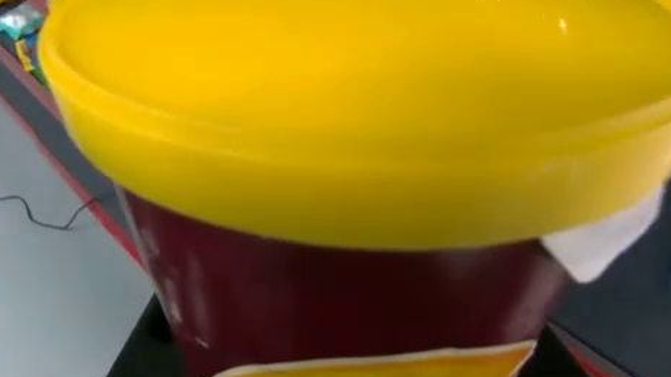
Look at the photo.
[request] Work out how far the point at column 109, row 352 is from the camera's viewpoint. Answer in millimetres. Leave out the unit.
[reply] 1163
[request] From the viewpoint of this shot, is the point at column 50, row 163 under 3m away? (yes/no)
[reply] Yes
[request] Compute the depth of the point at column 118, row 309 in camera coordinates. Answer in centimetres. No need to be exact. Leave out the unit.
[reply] 124
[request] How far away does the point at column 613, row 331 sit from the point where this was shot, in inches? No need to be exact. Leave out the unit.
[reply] 11
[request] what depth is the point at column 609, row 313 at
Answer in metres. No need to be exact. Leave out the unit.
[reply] 0.28
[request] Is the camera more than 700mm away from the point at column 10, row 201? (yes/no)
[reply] Yes
